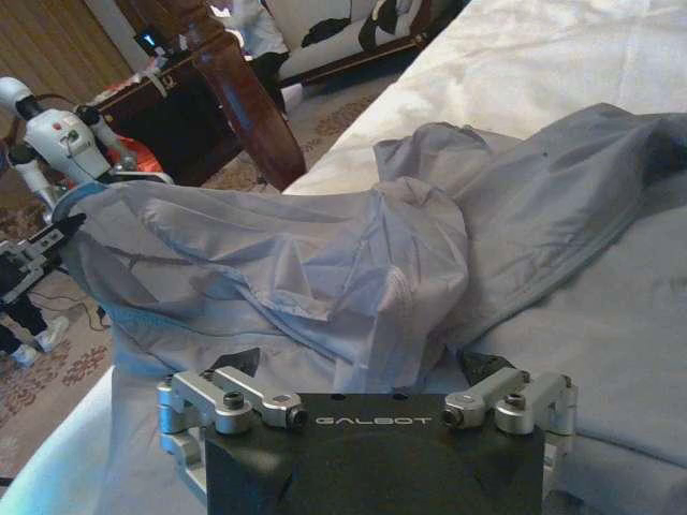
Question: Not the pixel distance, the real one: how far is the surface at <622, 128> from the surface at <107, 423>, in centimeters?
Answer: Estimated: 46 cm.

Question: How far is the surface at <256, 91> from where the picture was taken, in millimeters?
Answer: The depth is 764 mm.

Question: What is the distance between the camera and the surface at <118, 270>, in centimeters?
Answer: Estimated at 37 cm.

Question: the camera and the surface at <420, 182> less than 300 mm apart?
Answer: Nope

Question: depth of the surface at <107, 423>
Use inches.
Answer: The depth is 15 in.

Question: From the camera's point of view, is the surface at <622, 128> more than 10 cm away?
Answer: Yep

